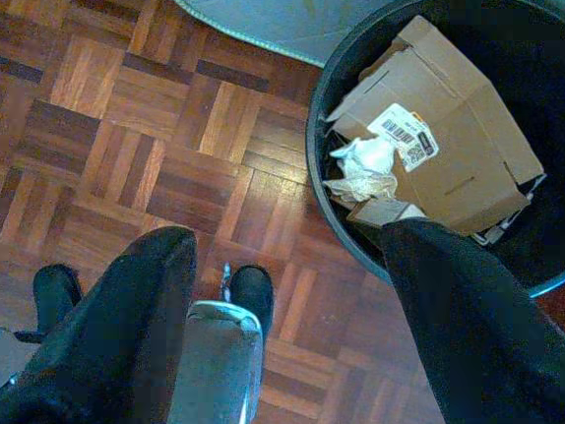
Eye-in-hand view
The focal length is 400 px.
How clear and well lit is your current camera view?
The view is a bit grainy and dim, with the gripper fingers and the inside of the bin quite dark.
How much is the distance from the surface at [362, 180] to the surface at [106, 253]?
448 mm.
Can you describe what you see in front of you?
I see a wooden parquet floor with a dark round bin containing cardboard and crumpled white material, with my two dark gripper fingers in the foreground.
Are the camera and the box @ [450, 145] less than 1000 mm apart?
Yep.
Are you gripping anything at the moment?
No, nothing can be seen held between my fingers.
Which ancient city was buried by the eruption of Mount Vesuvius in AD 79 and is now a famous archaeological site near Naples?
Pompeii
Report the depth difference of the surface at [106, 253] with respect to the surface at [362, 180].
194 mm.
depth from camera for the surface at [175, 346]
81 mm.
